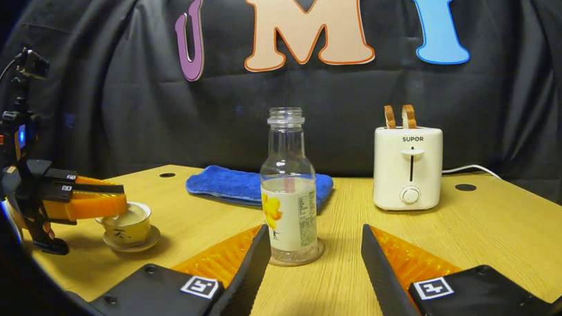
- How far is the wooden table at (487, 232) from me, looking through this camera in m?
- 0.197 metres.
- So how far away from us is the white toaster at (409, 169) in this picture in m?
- 0.315 metres.
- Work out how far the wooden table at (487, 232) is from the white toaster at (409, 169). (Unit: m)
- 0.180 metres.
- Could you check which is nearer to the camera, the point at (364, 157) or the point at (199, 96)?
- The point at (364, 157).
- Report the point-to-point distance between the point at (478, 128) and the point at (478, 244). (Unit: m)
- 0.424 metres.
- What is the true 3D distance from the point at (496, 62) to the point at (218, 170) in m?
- 0.869 metres.
